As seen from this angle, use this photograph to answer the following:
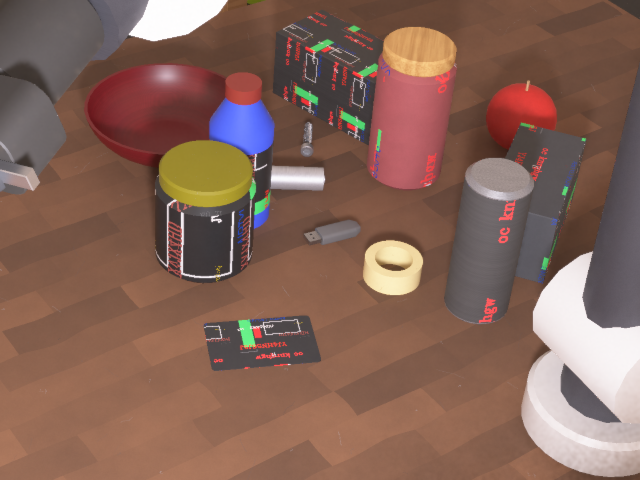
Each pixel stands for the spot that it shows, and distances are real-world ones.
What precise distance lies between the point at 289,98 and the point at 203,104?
0.090 meters

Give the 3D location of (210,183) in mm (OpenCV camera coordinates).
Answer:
(-86, -44, 1066)

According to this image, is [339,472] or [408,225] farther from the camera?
[408,225]

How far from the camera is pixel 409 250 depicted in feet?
3.736

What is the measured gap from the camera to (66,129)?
4.180ft

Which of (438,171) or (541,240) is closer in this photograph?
(541,240)

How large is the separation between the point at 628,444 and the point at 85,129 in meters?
0.596

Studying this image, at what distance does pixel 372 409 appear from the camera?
3.336 feet

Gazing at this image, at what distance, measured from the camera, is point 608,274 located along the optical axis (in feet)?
2.968

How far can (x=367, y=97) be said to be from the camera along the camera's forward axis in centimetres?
126.0

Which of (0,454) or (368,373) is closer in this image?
(0,454)

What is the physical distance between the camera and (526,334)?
1095 mm

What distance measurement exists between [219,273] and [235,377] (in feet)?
0.352

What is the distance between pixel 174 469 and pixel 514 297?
0.337m

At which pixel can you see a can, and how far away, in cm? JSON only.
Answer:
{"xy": [488, 240], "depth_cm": 104.2}

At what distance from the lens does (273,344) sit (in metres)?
1.063

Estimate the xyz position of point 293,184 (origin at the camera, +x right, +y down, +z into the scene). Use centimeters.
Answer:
(-2.4, -5.0, 121.4)

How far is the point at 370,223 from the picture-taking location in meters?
1.195
